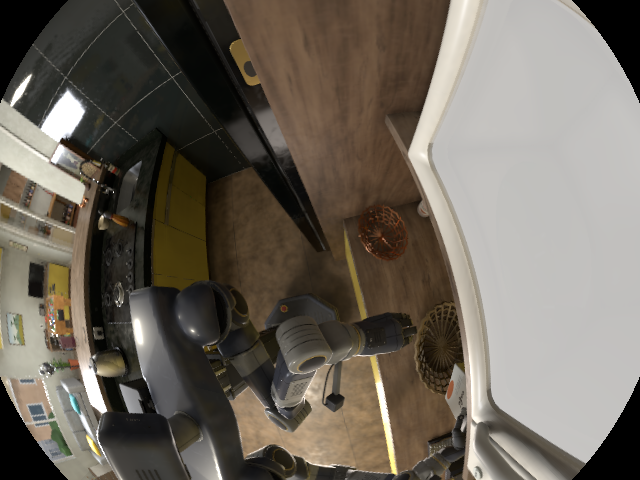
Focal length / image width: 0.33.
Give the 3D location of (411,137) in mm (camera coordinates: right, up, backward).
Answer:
(140, 157, -274)

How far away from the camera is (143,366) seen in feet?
0.813

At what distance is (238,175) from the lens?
193.2 cm

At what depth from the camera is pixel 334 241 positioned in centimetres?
101.1

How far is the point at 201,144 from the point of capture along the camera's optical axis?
4.705 feet

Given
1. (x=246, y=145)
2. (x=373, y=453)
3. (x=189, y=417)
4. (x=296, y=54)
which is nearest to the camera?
(x=296, y=54)

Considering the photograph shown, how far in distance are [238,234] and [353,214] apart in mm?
1345

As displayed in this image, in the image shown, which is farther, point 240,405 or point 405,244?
point 240,405

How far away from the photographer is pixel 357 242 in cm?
70.7

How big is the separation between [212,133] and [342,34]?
162.5 cm

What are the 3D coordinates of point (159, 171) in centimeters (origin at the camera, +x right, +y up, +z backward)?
(-113.2, 48.3, -112.2)

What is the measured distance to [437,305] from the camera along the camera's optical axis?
55.5cm

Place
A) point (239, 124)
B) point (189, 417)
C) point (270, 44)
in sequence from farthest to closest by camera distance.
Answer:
point (239, 124)
point (189, 417)
point (270, 44)

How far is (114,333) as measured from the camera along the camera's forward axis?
0.810m

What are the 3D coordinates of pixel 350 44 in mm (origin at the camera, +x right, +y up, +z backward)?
(35, 227, -166)

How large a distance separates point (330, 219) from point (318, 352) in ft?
1.709

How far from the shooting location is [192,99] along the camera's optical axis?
1.009 metres

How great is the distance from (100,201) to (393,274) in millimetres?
2098

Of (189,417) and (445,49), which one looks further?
(189,417)

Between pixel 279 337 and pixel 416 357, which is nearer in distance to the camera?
pixel 279 337

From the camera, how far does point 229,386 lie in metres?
0.497

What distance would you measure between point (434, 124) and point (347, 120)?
175 millimetres

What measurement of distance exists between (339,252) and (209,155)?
1.416m
